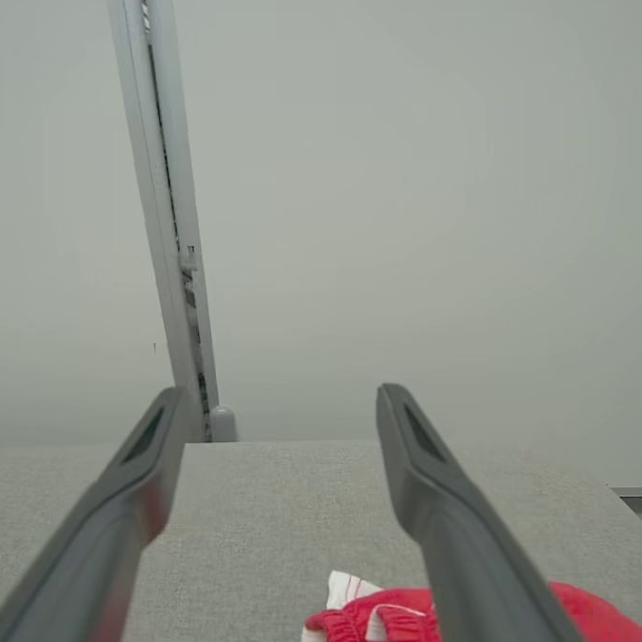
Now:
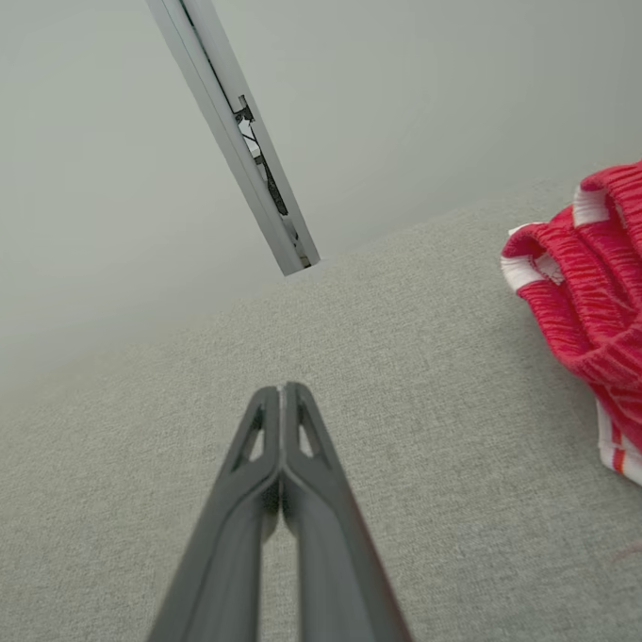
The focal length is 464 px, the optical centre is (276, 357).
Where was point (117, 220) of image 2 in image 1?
[28, 299]
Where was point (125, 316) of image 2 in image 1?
[0, 388]
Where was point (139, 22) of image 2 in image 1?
[118, 143]
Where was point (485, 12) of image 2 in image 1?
[419, 263]
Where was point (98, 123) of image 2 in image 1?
[43, 209]
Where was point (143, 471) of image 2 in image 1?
out of view
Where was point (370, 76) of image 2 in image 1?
[310, 272]
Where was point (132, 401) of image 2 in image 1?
out of view
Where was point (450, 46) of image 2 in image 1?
[384, 277]
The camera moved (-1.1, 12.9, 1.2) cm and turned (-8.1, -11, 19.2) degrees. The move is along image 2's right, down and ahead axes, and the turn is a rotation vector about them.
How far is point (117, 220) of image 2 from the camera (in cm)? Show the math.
Match in image 1: (28, 299)
Lens distortion: small
Corrected for the turn = (28, 299) rotated by (8.1, 11, -19.2) degrees = (114, 305)
Parallax in y = 305 - 220 = 85 px
Pixels from centre = 305 - 357 = -52 px
Depth = (focal length * move down - pixels from centre * move ahead) / parallax = (464 * 12.9 - (-52) * 1.2) / 85 = (5985.6 - (-62.4)) / 85 = 6048 / 85 = 71.2 cm
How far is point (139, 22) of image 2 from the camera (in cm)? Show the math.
Match in image 1: (118, 143)
Lens distortion: too large to triangulate
Depth by eye ~ 57.3 cm
